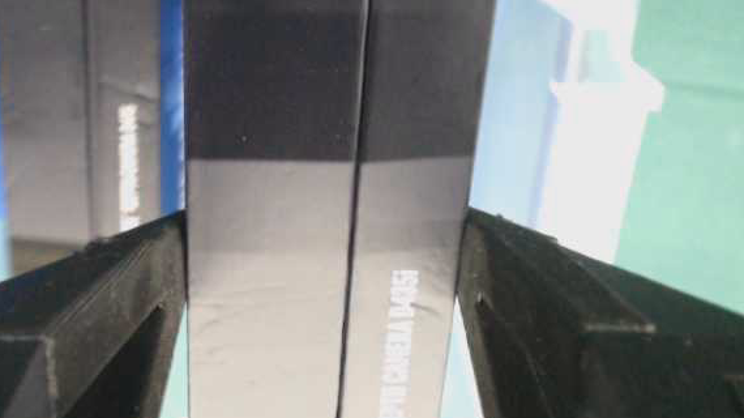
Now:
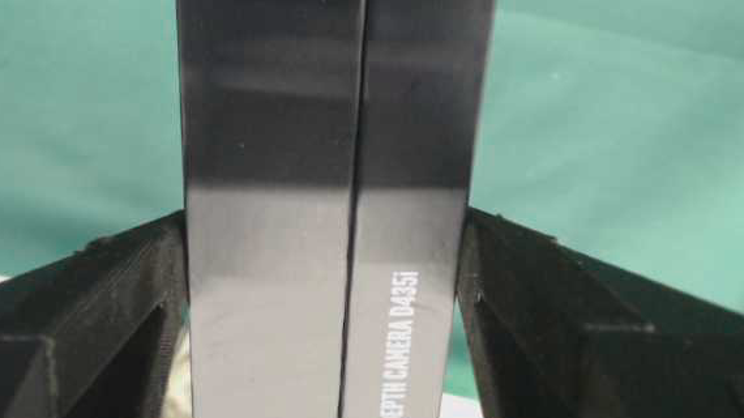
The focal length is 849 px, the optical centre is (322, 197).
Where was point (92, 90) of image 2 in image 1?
out of view
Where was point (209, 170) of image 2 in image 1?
moved
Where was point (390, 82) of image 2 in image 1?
moved
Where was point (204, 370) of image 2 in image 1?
moved
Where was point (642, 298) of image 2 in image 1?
on the gripper
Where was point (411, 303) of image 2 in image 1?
moved
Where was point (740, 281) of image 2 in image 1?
out of view
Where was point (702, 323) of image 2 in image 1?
on the gripper
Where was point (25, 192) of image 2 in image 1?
out of view
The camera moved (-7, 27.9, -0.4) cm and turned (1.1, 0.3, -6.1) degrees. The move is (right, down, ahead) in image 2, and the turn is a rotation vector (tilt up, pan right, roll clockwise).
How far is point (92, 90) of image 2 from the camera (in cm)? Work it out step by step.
Match in image 1: out of view, so can't triangulate
Estimated depth ≈ 49.7 cm
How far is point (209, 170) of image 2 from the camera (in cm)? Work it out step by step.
Match in image 1: it moved, so can't triangulate
Estimated depth ≈ 12.9 cm
